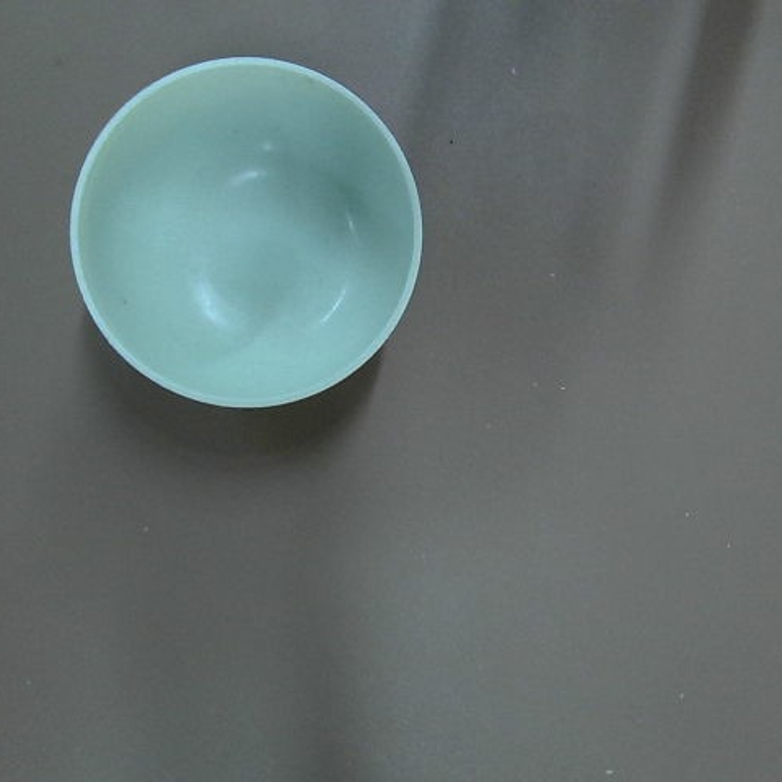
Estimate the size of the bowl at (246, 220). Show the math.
Real span ≈ 13.4 cm
Edges: (70, 232), (421, 232)
Apparent span = 421 - 70 = 351 px
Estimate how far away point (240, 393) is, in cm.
29.8
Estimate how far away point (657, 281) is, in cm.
35.1
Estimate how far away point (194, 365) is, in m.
0.315
